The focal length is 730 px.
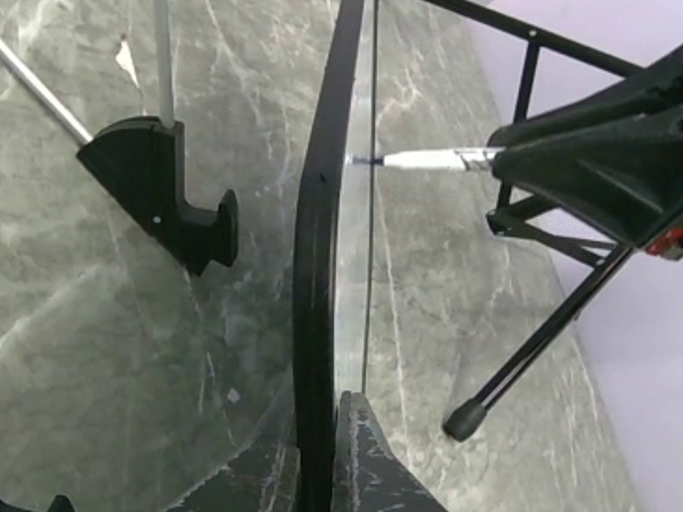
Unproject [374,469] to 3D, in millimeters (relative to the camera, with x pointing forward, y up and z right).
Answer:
(98, -29, 4)

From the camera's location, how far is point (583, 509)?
60.7 centimetres

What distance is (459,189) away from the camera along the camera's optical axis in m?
0.663

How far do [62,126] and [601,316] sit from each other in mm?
691

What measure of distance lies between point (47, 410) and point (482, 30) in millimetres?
827

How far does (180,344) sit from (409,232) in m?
0.268

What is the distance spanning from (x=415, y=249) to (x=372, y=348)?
0.126m

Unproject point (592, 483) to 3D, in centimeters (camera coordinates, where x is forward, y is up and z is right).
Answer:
(65.2, -20.9, 23.2)

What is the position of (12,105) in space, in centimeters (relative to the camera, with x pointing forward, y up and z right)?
(28.0, 5.6, -12.3)

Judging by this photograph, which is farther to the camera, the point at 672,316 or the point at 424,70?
the point at 672,316

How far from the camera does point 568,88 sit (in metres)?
0.892

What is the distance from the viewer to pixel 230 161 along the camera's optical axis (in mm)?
383

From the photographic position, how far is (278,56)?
0.473m

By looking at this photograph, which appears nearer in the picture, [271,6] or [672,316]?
[271,6]

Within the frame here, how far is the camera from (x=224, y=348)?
32.1 centimetres

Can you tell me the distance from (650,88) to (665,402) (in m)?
0.580

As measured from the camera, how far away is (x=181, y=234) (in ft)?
1.015

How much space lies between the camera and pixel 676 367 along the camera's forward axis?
2.595ft

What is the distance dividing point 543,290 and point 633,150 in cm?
46.8

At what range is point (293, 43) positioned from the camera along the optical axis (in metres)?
0.498

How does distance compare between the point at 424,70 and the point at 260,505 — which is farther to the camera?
the point at 424,70

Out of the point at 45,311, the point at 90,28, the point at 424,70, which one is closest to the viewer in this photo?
the point at 45,311

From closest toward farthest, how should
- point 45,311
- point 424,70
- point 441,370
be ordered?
point 45,311, point 441,370, point 424,70
